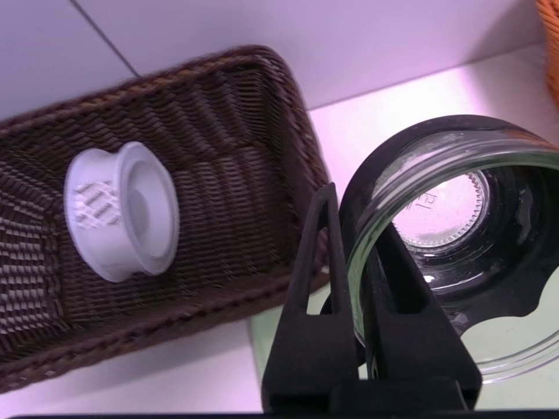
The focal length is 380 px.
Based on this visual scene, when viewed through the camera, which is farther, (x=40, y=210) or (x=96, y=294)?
(x=40, y=210)

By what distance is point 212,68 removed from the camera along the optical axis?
0.983 ft

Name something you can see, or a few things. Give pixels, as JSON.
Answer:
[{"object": "cup", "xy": [502, 244]}, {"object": "white ring-shaped band", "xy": [120, 213]}]

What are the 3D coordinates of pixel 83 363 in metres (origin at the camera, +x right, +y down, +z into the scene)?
(-0.123, 0.097, 0.247)

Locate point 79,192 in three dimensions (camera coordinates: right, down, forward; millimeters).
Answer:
(-136, -12, 269)

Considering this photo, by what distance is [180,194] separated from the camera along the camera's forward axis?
0.38 m

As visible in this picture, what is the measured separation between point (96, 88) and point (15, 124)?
0.07m

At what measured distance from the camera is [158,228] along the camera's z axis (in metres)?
0.32

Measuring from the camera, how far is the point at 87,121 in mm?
319

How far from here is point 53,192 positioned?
38.0cm

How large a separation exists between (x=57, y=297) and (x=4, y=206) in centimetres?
9.2

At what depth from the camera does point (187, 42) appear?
0.29 m

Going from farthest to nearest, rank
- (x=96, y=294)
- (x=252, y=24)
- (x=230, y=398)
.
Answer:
(x=96, y=294)
(x=230, y=398)
(x=252, y=24)

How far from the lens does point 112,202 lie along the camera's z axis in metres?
0.27

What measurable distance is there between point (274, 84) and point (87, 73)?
0.470 feet

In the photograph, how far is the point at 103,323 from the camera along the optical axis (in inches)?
13.48

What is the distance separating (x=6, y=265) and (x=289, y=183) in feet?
0.81

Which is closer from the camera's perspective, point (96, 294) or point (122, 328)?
point (122, 328)
